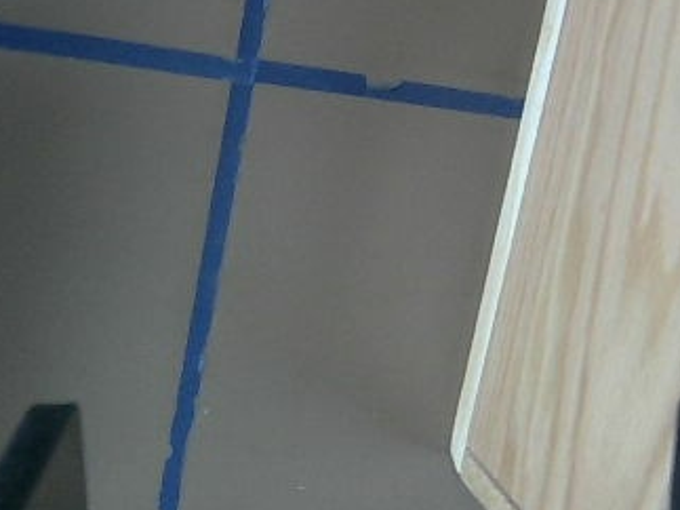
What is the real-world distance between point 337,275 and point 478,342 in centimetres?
7.9

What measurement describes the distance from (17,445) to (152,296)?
0.301m

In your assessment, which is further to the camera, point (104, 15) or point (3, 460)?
point (104, 15)

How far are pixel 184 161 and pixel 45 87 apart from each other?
6.4 centimetres

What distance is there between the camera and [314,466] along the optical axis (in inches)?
18.87

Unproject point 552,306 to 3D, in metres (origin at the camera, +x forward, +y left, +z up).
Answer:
(0.419, -0.089, -0.021)

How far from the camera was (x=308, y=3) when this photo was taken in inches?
16.08

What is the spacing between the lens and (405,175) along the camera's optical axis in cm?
44.6

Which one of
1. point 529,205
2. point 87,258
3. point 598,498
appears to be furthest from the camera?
point 529,205

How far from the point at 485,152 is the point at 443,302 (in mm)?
74

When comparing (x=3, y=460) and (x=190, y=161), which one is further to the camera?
(x=190, y=161)

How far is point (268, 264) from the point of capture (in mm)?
440

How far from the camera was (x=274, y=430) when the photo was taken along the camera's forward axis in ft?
1.532

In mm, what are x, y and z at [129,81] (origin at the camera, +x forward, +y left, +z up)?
(397, 86, 71)

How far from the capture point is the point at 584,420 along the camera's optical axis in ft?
1.283

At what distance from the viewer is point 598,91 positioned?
396 millimetres

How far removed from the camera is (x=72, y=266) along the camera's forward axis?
0.414 meters

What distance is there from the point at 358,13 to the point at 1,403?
227mm

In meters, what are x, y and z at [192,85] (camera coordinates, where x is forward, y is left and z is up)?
(0.405, 0.061, 0.071)

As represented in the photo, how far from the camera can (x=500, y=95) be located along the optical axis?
448mm

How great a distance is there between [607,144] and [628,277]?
0.180 feet

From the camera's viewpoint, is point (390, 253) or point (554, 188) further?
point (390, 253)

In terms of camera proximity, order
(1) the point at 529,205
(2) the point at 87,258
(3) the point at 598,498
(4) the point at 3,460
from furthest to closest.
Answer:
(1) the point at 529,205 > (2) the point at 87,258 > (3) the point at 598,498 > (4) the point at 3,460
